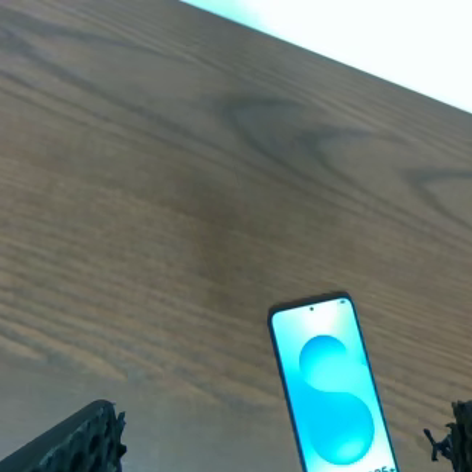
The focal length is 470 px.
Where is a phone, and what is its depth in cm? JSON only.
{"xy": [331, 397], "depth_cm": 37.5}
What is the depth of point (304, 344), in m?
0.381
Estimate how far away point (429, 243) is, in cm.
44.7
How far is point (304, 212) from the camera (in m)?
0.423
